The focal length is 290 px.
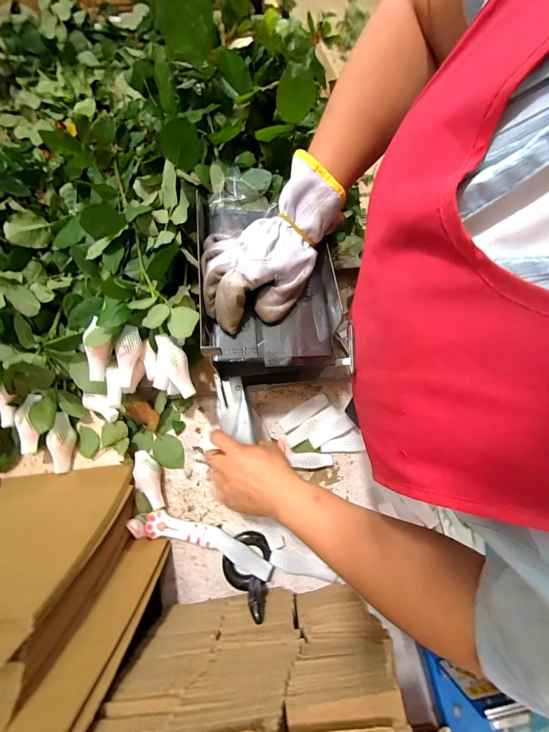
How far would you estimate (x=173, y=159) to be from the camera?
365mm

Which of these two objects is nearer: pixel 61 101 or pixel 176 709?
pixel 176 709

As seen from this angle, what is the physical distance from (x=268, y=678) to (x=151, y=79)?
714mm

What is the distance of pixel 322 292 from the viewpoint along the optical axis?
1.179ft

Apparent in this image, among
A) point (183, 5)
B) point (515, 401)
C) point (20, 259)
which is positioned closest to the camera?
point (515, 401)

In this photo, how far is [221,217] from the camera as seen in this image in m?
0.39

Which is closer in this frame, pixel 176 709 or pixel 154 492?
pixel 176 709

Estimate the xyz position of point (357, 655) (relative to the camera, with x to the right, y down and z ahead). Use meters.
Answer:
(0.069, 0.239, 0.237)

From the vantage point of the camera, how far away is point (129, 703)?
0.22 metres

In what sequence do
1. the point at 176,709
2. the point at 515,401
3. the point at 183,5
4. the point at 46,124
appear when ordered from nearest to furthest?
the point at 515,401 < the point at 176,709 < the point at 183,5 < the point at 46,124

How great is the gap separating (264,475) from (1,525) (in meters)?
0.33

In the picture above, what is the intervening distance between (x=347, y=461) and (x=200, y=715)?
0.30 m

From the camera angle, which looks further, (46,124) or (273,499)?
(46,124)

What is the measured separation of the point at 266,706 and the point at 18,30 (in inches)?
49.26

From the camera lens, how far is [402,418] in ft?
0.56

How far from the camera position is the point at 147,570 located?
1.137 ft

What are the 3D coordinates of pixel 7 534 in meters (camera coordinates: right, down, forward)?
(-0.314, 0.198, 0.336)

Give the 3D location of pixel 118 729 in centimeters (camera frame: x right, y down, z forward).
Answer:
(-11.2, 26.2, 20.6)

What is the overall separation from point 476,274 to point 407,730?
0.28 meters

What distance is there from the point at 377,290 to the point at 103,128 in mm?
529

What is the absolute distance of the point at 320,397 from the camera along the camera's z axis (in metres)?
0.47

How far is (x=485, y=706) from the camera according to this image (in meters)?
0.26

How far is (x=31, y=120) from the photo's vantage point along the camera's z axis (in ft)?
2.12
